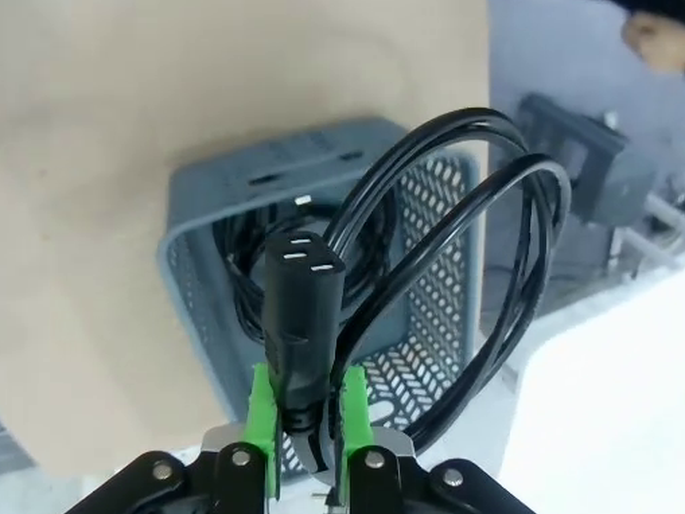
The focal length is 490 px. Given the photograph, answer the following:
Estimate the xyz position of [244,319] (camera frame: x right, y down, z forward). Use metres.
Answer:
(-0.093, 0.059, 0.455)

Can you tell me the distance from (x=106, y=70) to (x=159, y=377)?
31.3 cm

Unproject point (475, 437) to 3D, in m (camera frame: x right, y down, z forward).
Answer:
(0.265, 0.360, 0.905)

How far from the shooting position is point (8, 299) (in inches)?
14.91

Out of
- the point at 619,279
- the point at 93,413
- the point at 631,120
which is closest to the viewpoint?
the point at 93,413

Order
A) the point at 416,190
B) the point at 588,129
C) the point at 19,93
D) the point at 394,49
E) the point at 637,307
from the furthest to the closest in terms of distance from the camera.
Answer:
the point at 588,129, the point at 637,307, the point at 416,190, the point at 394,49, the point at 19,93

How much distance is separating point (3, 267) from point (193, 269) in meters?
0.180

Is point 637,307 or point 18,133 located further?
point 637,307

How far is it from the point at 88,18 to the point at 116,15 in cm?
2.2

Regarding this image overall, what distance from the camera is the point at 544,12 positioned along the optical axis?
136.6 centimetres

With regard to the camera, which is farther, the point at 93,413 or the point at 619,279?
the point at 619,279

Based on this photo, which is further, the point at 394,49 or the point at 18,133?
the point at 394,49

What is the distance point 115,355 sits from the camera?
45.1 cm

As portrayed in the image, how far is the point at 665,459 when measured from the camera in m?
1.337

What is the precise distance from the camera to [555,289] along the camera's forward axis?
6.682 feet

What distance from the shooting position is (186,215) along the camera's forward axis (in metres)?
0.286

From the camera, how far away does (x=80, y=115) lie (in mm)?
331

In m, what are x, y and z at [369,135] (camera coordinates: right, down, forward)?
(0.020, -0.094, 0.369)

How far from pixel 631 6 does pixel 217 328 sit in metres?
0.708

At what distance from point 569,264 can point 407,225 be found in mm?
1780

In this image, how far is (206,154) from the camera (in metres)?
0.384

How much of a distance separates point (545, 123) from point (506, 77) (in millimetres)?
195

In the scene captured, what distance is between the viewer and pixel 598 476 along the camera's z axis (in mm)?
1345
